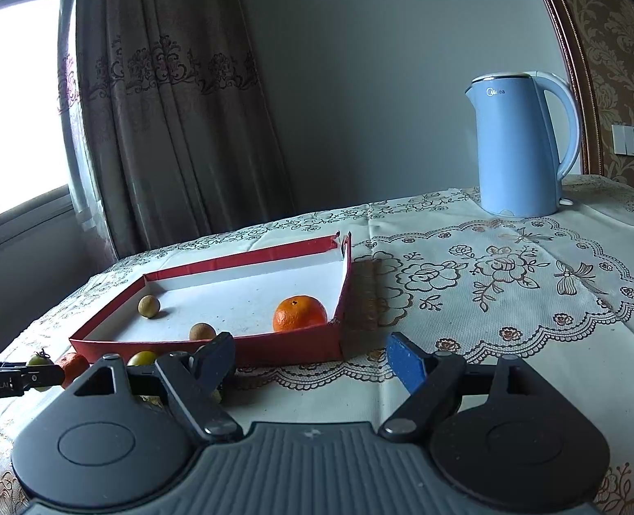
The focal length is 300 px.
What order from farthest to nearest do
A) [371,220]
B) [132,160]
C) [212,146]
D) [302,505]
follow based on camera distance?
[212,146]
[132,160]
[371,220]
[302,505]

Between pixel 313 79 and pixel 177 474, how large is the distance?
135.0cm

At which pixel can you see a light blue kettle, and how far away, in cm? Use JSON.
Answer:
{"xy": [519, 147], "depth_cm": 37.1}

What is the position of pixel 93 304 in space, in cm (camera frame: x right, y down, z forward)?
(-41.6, 8.5, 45.7)

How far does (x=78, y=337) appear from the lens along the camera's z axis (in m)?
0.277

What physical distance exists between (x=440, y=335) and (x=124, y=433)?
218 millimetres

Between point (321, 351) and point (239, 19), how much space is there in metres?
1.565

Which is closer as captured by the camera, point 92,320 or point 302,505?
point 302,505

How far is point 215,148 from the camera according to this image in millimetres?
1047

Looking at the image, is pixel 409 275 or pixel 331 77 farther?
pixel 331 77

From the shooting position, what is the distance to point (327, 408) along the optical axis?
177 millimetres

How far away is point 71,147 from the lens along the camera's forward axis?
27.37 inches

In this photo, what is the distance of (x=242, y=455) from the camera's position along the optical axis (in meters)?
0.047

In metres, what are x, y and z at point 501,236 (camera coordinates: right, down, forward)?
(0.245, -0.029, 0.353)

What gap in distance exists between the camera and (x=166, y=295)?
0.410 metres

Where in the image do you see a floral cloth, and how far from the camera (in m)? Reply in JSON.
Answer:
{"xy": [498, 286], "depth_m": 0.256}

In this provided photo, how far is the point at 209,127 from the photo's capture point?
3.367 feet

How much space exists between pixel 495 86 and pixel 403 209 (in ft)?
0.961

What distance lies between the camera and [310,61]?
3.634 feet
